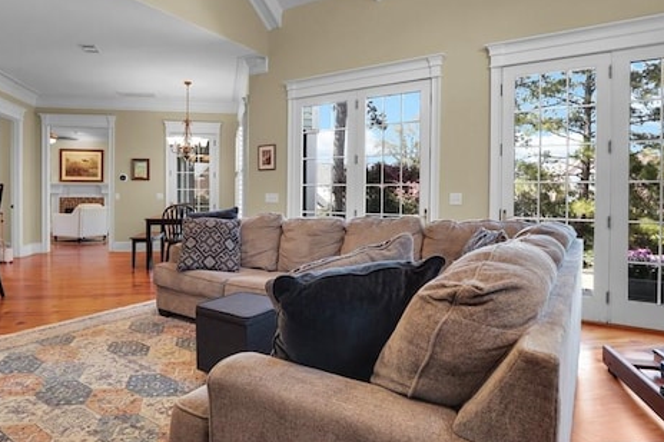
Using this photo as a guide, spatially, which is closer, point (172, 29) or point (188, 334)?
point (188, 334)

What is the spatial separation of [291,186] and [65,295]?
2.74m

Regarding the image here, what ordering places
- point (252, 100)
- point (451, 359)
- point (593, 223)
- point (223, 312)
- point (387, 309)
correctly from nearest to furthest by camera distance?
point (451, 359) → point (387, 309) → point (223, 312) → point (593, 223) → point (252, 100)

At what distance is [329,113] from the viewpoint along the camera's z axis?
5285 mm

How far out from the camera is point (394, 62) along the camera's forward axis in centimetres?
473

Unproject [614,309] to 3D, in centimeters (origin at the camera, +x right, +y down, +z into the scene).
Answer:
(233, 73, 404)

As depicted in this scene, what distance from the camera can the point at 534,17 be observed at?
4093mm

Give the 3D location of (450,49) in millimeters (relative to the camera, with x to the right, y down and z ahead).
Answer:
(1138, -1687, 4463)

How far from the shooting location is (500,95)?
4296 millimetres

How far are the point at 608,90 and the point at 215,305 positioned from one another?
143 inches

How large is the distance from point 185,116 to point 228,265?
17.4 feet

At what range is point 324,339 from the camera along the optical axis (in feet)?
3.77

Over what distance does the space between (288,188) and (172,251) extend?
6.70 feet

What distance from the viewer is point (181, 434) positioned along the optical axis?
3.84 ft

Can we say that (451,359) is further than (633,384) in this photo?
No

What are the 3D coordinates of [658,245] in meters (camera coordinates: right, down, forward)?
(2.58, 0.18, 3.88)

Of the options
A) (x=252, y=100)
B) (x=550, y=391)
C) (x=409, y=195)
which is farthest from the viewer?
(x=252, y=100)

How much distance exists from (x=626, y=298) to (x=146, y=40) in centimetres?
527

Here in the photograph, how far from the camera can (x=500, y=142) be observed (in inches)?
170

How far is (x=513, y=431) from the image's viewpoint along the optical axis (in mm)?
826

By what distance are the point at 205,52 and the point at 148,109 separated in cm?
309

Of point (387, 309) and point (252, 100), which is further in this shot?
point (252, 100)

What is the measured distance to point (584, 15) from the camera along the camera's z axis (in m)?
3.93
